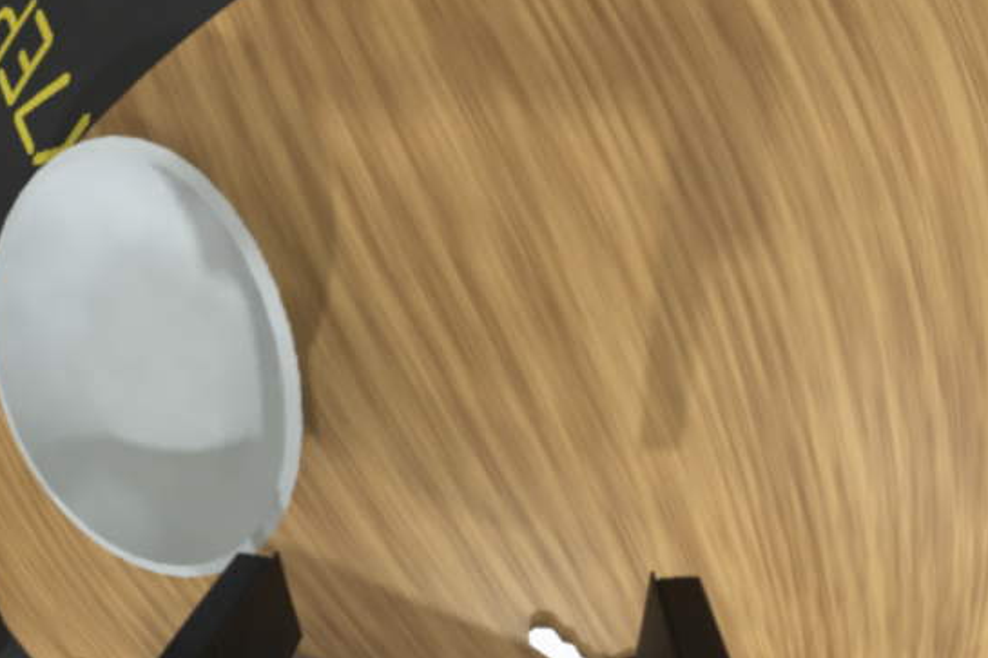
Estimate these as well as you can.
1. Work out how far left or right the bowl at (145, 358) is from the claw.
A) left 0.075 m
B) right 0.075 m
A
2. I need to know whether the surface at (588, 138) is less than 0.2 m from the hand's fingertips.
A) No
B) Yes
B
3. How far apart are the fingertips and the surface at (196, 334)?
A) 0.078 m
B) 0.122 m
A
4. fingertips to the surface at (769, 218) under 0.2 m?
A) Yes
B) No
A
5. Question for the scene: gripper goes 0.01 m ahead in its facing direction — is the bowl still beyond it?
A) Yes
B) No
A
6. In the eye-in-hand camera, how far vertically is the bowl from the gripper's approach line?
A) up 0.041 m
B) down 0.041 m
A
